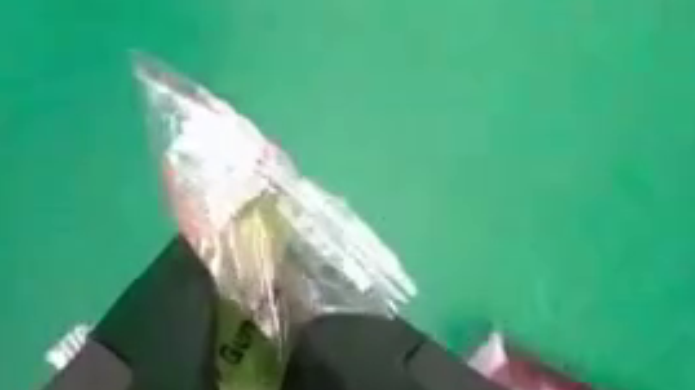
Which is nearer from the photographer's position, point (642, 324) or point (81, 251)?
point (81, 251)

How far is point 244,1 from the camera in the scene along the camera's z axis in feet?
0.589

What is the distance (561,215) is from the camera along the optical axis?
21.0 cm

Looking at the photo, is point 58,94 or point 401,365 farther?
point 58,94

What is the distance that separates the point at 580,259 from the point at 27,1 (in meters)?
0.142

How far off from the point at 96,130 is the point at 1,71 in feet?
0.083

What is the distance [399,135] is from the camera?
0.645 ft

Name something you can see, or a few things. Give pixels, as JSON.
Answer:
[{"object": "crinkly silvery-clear wrapped candy", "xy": [254, 207]}]

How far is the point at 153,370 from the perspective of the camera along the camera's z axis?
6.8 cm

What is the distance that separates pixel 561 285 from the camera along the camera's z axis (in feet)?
0.711

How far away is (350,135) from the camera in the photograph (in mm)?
194

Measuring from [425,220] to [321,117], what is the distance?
0.116 ft

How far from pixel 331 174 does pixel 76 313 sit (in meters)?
0.070

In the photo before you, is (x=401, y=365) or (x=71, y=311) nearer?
(x=401, y=365)

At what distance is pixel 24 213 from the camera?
0.186m

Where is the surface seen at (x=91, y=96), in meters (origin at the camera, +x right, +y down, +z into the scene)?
(-0.057, -0.022, 0.180)

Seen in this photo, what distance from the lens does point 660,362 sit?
228 mm

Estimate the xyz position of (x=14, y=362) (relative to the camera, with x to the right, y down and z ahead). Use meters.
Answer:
(-0.082, 0.042, 0.198)
